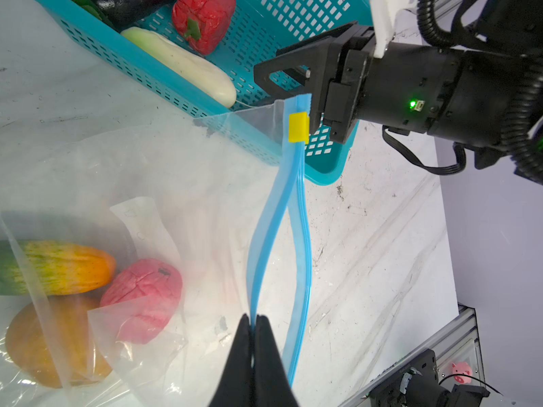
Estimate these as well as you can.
Q1. Estimate the camera's range to the surface at (409, 72). Measure in cm. Digits only.
A1. 16.7

Q2. Tell me the distance from the camera to the surface at (337, 174). Measure in cm. Digits only.
A2. 26.8

Q3. How far away from the viewer does the surface at (116, 218) sit, in cm? Digits only.
A3. 23.8

Q4. Tell me how far into the scene the surface at (141, 125) sits, measured from the camera. Measure in cm. Digits only.
A4. 25.6

Q5. Which is the closer of the two, the surface at (134, 287) or the surface at (255, 259)?
A5. surface at (255, 259)

Q6. what is distance of the surface at (57, 182) to the camera
Measure in cm. Digits only.
A6. 21.3

Q7. Tell me the distance between the surface at (116, 218) and the surface at (337, 174). Measure in cm. Digits only.
A7. 24.9

